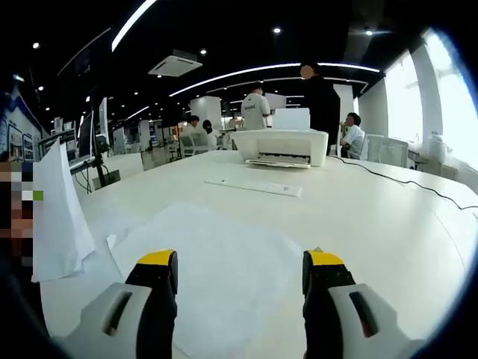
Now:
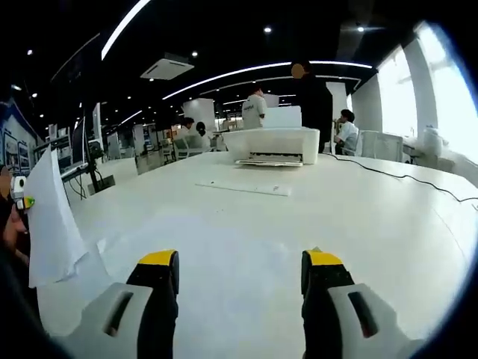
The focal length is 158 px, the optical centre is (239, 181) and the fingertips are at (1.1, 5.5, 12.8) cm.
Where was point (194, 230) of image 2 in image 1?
[204, 227]
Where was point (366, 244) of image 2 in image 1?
[369, 246]
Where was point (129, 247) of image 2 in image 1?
[137, 243]
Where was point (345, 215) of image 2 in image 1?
[351, 217]
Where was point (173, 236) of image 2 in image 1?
[180, 233]
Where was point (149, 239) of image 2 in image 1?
[157, 236]
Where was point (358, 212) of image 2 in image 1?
[363, 214]
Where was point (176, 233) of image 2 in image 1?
[183, 230]
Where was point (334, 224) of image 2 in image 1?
[340, 226]
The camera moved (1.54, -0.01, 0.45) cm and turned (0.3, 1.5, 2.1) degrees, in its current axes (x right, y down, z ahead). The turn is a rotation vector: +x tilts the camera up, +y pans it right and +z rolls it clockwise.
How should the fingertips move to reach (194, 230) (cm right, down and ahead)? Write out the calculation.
Same point in image 1: (204, 227)
Lens distortion: small
With the camera's turn undone = (204, 227) rotated by (-0.3, -1.5, -2.1) degrees = (201, 230)
Shift in x = 201 - 194 = 7 px, too small to triangulate
Depth ≈ 25.4 cm
Right of the camera ≈ -7.8 cm
Down from the camera ≈ 8.4 cm
Offset = (right, down, depth) - fingertips = (-7.8, 8.4, 25.4) - (1.1, 5.5, 12.8) = (-8.9, 2.9, 12.6) cm
Between the fingers? no
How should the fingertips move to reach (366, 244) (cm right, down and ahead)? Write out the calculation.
Same point in image 1: (369, 246)
Lens distortion: too large to triangulate
Depth ≈ 16.2 cm
Right of the camera ≈ 18.7 cm
Down from the camera ≈ 9.4 cm
Offset = (right, down, depth) - fingertips = (18.7, 9.4, 16.2) - (1.1, 5.5, 12.8) = (17.6, 3.9, 3.4) cm
Between the fingers? no
